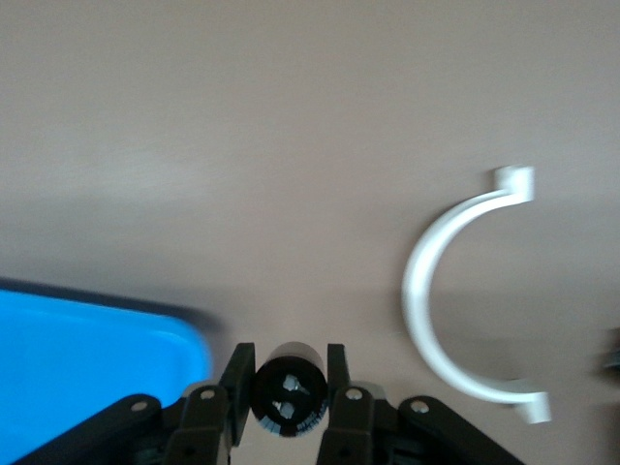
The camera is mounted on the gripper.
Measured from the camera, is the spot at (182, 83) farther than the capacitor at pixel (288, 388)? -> yes
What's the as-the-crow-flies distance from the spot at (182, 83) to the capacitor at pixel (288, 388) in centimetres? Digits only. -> 25.2
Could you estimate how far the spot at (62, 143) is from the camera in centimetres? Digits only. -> 29.9
